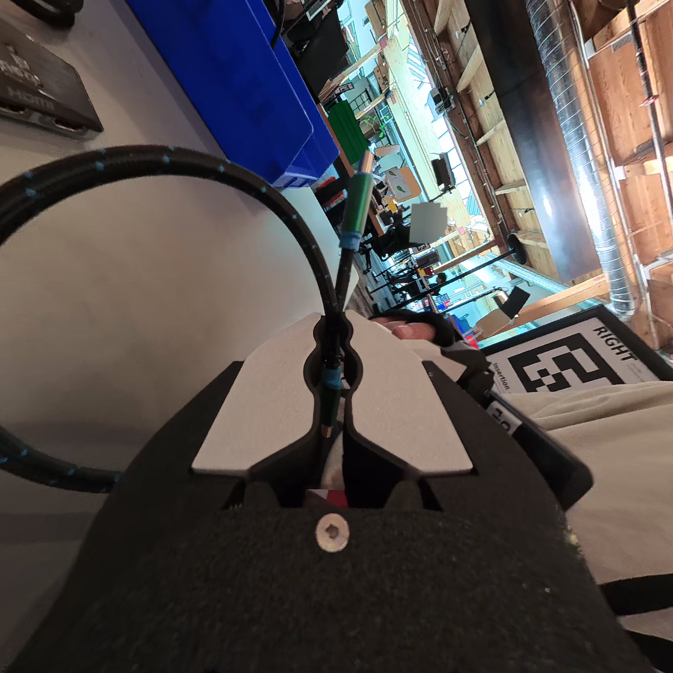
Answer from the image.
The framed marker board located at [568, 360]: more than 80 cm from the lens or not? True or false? false
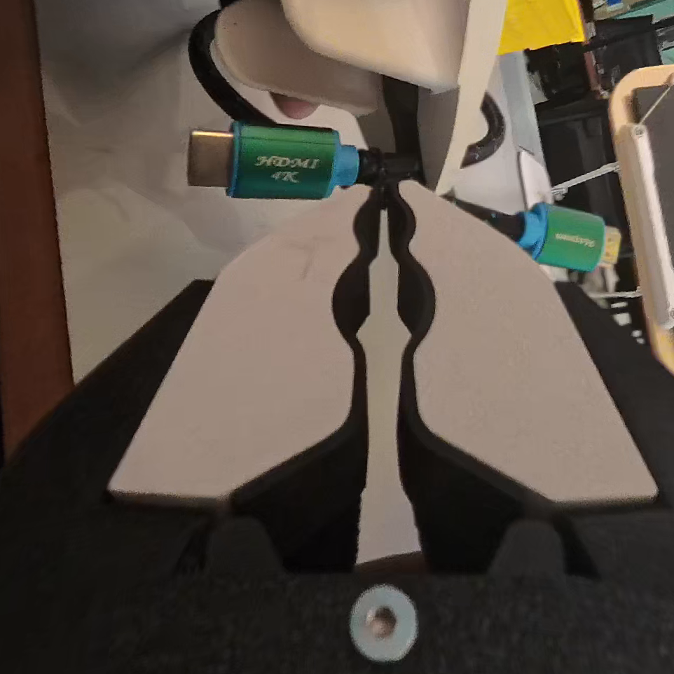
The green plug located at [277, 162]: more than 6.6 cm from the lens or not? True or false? true
